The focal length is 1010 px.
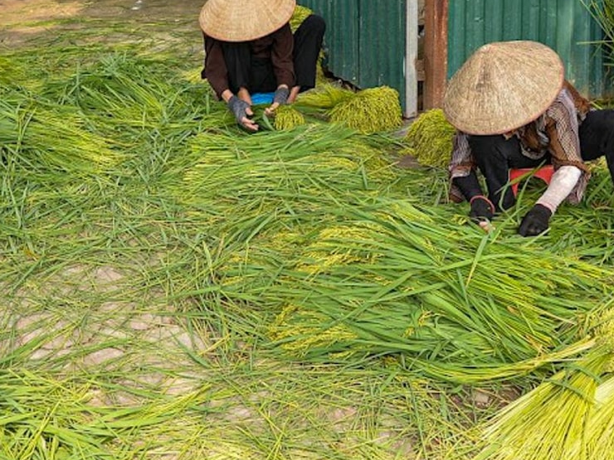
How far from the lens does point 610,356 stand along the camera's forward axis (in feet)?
9.57

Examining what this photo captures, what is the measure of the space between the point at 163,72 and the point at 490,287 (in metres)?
3.58

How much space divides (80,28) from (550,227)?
547 centimetres

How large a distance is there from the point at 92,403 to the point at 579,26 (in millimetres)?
3853

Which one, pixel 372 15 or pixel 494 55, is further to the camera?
pixel 372 15

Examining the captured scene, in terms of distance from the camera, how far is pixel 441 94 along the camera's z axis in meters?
5.52

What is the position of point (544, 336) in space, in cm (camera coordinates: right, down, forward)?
(76, 34, 319)

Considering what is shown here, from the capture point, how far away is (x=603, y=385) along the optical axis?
2807 millimetres

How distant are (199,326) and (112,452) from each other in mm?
815

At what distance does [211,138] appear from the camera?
5125 millimetres

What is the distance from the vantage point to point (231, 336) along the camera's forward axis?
11.5 feet

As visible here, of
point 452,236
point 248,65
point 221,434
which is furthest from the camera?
point 248,65

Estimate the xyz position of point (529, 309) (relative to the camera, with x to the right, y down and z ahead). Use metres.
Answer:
(0.73, 0.26, 3.27)

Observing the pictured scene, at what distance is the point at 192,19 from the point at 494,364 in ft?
19.8

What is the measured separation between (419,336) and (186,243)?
1.30 m

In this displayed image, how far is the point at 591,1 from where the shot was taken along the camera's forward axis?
5.76 meters

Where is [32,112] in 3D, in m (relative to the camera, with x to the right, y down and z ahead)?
(-1.40, -0.61, 5.24)

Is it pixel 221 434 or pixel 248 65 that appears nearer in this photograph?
pixel 221 434

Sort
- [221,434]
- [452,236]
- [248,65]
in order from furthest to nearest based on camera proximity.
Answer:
1. [248,65]
2. [452,236]
3. [221,434]

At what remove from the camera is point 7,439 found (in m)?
2.90

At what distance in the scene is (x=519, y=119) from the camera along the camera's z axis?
360 cm

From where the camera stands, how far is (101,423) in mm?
3005
